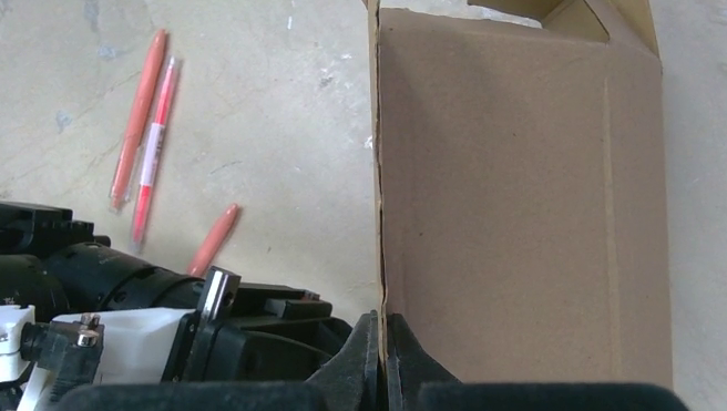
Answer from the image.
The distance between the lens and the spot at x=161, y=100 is 381 mm.
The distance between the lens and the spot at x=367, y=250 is 334 mm.
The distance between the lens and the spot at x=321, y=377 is 90 mm.
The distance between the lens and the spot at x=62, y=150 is 415 mm.
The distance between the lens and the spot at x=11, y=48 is 435 mm.
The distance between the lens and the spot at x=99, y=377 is 140 mm.
